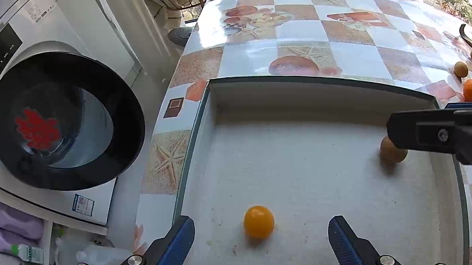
open gripper how much for the yellow fruit, in centimeters? Answer in JSON.
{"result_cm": 2.0}
In this picture, how far from the camera is the yellow fruit, in centimeters? Answer in JSON.
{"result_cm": 12.8}
